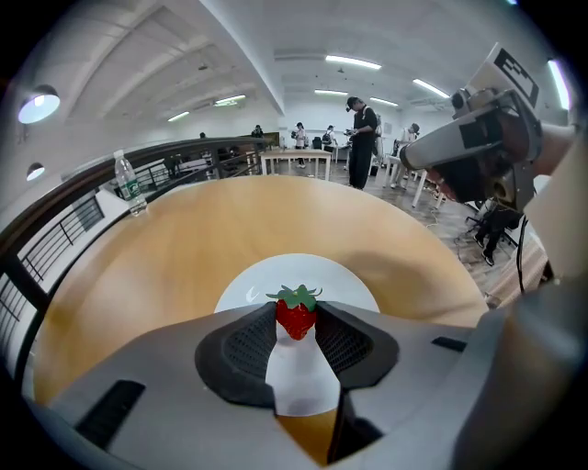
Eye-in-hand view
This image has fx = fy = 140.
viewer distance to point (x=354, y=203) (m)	0.332
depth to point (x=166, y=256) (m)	0.184
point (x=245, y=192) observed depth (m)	0.408
